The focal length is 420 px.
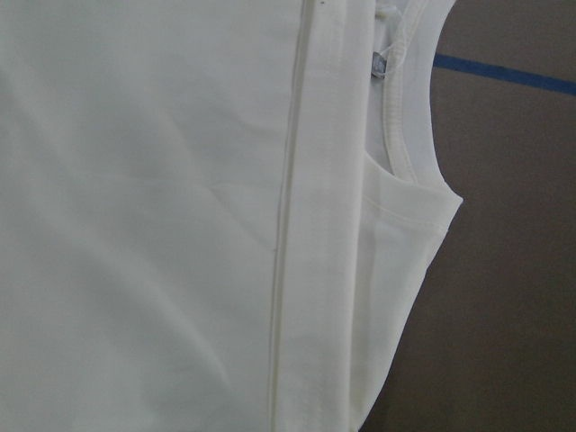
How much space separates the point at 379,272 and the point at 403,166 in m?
0.06

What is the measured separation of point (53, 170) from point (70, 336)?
8.7 centimetres

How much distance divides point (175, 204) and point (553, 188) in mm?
218

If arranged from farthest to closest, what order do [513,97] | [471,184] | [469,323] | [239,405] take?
[513,97], [471,184], [469,323], [239,405]

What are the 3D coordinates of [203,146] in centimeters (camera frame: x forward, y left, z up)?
(23.4, 4.8, 3.8)

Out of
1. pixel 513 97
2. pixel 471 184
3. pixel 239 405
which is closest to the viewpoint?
pixel 239 405

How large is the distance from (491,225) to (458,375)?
85 millimetres

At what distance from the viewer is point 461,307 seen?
0.718ft

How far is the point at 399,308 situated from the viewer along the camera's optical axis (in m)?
0.21

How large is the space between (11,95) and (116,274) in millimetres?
120

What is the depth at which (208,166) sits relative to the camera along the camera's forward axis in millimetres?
230

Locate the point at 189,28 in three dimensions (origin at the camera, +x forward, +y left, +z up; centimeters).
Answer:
(25.8, 6.2, 11.6)

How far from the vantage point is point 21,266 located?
0.672ft

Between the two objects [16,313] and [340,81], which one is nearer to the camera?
[16,313]

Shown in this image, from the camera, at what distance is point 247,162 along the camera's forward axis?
0.23 metres

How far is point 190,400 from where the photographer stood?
0.633 ft

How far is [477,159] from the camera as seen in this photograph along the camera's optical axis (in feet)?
0.81

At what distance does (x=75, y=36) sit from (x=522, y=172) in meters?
0.28

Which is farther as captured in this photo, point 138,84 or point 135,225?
point 138,84

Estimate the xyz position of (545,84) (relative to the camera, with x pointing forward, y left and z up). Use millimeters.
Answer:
(267, -165, 84)

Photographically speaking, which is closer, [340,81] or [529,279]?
[529,279]

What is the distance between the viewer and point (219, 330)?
0.20 m

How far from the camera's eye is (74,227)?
8.38 inches
